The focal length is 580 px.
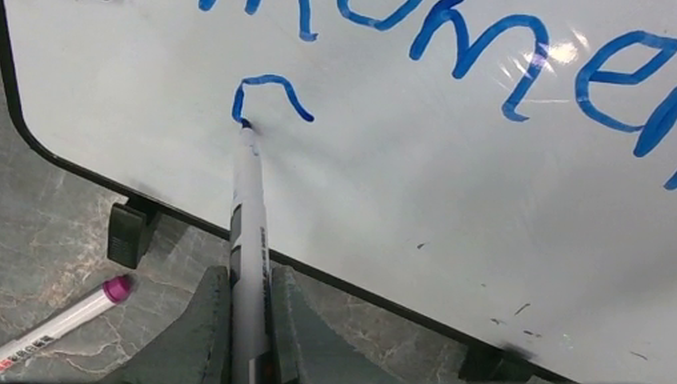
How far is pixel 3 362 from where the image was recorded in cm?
23.0

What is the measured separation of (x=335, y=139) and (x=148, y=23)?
0.211 feet

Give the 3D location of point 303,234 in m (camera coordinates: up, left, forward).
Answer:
(-0.015, 0.013, 0.208)

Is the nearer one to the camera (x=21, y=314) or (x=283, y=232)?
(x=283, y=232)

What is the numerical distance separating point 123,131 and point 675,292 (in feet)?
0.59

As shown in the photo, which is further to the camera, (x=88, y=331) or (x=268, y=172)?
(x=88, y=331)

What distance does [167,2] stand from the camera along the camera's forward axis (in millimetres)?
157

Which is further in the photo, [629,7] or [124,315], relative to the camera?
[124,315]

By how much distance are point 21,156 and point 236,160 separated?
0.13 metres

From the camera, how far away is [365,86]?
15.9cm

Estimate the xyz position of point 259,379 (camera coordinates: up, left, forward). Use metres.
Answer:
(-0.034, 0.014, 0.102)

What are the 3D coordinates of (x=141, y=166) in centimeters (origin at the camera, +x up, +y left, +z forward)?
(1.0, 7.3, 20.5)

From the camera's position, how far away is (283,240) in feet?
0.70

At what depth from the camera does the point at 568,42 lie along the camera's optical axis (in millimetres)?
138

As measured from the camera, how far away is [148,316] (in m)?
0.24

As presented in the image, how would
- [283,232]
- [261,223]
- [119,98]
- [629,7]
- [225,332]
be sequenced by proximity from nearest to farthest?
1. [225,332]
2. [629,7]
3. [261,223]
4. [119,98]
5. [283,232]

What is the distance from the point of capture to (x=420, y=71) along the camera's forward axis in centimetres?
15.3

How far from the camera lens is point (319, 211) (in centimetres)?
19.8

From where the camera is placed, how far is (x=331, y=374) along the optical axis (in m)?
0.08

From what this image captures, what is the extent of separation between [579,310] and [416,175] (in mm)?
72

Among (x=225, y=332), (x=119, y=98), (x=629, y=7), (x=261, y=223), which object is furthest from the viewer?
(x=119, y=98)

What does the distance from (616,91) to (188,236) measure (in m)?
0.17

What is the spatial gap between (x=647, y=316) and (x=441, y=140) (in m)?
0.09
